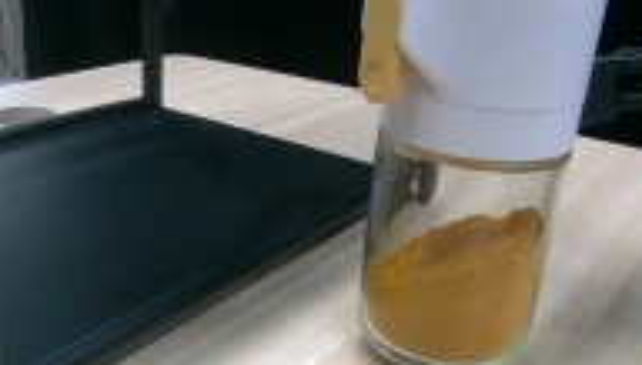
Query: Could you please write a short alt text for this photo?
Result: A glass container of yellowish-brown powder with a white top stands on a light wood-grain surface beside a dark, flat tray-like object.
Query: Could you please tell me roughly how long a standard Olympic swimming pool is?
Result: About 50 metres
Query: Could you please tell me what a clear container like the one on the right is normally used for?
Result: It is normally used for storing and dispensing dry ingredients such as spices or seasonings.
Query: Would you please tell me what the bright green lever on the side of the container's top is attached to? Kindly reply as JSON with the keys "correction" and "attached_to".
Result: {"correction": "The lever is yellow, not bright green.", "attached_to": "the white upper part of the container"}
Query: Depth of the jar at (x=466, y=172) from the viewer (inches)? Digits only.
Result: 8.3
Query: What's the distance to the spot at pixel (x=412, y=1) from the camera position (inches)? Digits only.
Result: 7.6
